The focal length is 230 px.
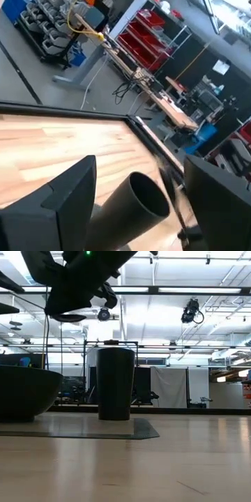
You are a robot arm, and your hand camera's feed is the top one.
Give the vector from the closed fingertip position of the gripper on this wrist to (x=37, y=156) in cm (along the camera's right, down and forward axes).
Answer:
(-17.0, 3.7, 30.1)

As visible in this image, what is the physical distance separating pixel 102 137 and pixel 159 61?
462.6 cm

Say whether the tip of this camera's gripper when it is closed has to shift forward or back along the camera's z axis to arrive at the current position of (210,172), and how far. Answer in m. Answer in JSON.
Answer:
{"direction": "back", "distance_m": 0.025}

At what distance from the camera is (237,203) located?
0.07 metres

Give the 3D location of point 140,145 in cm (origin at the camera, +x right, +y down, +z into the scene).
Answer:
(5.2, 7.0, 79.4)

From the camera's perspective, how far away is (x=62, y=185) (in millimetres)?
73

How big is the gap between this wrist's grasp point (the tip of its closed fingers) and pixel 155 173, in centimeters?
61.4

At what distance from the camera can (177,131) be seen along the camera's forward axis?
90.31 inches

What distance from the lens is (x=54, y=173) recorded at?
40.8 centimetres

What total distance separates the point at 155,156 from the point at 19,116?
492 millimetres

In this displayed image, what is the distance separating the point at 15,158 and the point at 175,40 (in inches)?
198.02

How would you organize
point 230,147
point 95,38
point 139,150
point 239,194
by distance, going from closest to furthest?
point 239,194 → point 230,147 → point 139,150 → point 95,38

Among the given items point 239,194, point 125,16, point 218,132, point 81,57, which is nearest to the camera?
point 239,194

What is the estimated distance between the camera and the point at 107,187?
0.49 meters

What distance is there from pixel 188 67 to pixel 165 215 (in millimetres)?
4816

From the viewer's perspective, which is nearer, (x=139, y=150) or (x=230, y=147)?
(x=230, y=147)

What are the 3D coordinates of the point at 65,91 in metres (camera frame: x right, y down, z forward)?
(-0.767, -0.428, 2.854)

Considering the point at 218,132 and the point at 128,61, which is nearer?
the point at 128,61

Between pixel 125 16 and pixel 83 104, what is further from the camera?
pixel 125 16

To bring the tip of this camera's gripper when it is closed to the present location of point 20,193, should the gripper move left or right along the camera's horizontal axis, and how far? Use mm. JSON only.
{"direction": "left", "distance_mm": 164}

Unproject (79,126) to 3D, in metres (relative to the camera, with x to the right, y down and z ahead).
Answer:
(-0.122, 0.003, 0.602)

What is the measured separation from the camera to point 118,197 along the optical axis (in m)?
0.31

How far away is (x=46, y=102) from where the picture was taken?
92.19 inches

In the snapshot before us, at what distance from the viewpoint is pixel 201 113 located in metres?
2.61

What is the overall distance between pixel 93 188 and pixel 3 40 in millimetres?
3196

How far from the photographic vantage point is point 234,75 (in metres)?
4.38

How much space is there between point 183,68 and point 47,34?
9.571 feet
